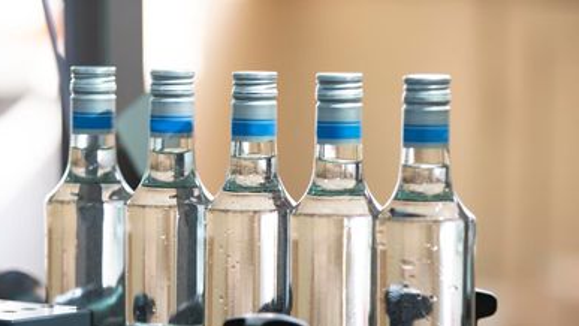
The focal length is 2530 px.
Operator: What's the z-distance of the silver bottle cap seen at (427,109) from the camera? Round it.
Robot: Looks like 1.6 m.
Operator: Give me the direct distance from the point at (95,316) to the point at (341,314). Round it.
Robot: Around 0.2 m, point to point.
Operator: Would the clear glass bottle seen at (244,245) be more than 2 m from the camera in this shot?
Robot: No
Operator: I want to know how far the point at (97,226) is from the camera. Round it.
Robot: Maybe 1.7 m.
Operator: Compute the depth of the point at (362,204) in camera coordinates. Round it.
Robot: The point at (362,204) sits about 1.6 m away.
